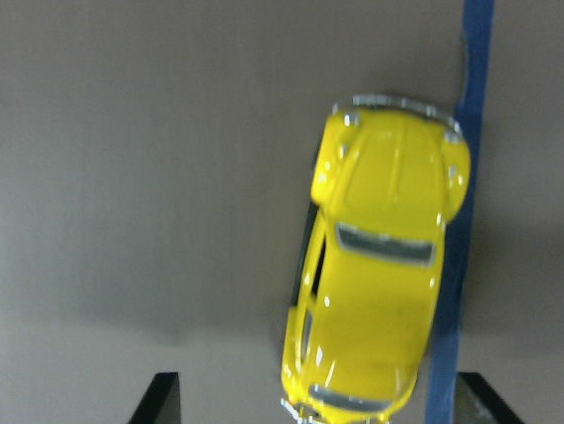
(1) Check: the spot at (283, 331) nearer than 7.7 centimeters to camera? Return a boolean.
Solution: false
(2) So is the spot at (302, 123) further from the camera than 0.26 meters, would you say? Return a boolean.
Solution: false
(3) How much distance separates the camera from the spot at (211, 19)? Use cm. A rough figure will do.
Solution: That's 16 centimeters.
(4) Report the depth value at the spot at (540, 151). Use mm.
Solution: Roughly 162 millimeters from the viewpoint.
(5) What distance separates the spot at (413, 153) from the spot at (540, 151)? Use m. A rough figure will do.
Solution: Approximately 0.06 meters.
